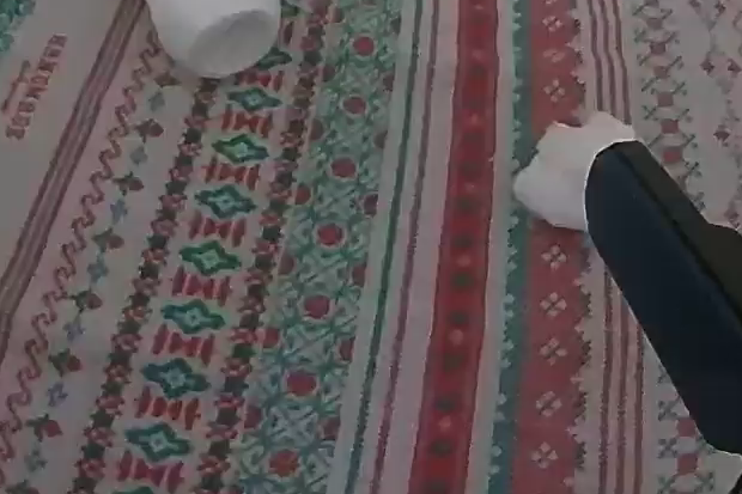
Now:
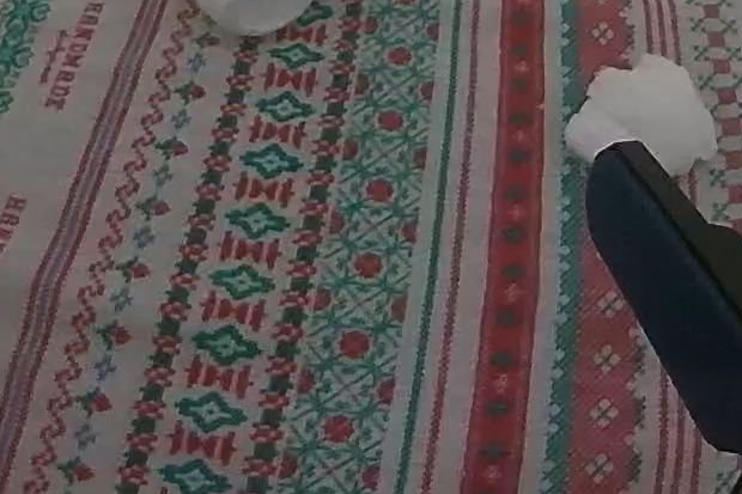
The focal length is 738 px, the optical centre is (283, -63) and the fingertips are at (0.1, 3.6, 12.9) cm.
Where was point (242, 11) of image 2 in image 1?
[203, 54]
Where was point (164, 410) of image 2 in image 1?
[114, 438]
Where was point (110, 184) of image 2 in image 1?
[66, 216]
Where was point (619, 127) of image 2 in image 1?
[567, 182]
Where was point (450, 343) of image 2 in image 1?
[395, 385]
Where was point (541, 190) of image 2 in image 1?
[488, 240]
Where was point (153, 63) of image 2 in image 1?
[113, 100]
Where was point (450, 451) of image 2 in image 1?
[393, 488]
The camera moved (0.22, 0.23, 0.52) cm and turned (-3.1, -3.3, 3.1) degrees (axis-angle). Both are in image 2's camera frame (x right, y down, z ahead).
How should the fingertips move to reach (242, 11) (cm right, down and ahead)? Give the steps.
Same point in image 1: (203, 54)
Lens distortion: small
Without the rotation = (203, 54) rotated by (3.1, 3.3, -3.1) degrees = (251, 16)
Parallax in x = 251 − 242 = 9 px, too small to triangulate
Depth ≈ 20.8 cm
Right of the camera = (x − centre x) × depth ÷ focal length = (242 − 283) × 20.8 ÷ 738 = -1.2 cm
Down from the camera = (y − centre y) × depth ÷ focal length = (11 − (-63)) × 20.8 ÷ 738 = 2.1 cm
From the fingertips = (right, down, depth) − fingertips = (-1.2, 2.1, 20.8) − (0.1, 3.6, 12.9) = (-1.3, -1.5, 7.9) cm
Would closing now pinch that exact spot? no
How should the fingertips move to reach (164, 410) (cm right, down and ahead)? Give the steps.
Same point in image 1: (114, 438)
Lens distortion: too large to triangulate
Depth ≈ 14.9 cm
Right of the camera ≈ -2.8 cm
Down from the camera ≈ 11.3 cm
From the fingertips = (right, down, depth) − fingertips = (-2.8, 11.3, 14.9) − (0.1, 3.6, 12.9) = (-2.9, 7.7, 2.0) cm
Would closing now pinch that exact spot? no
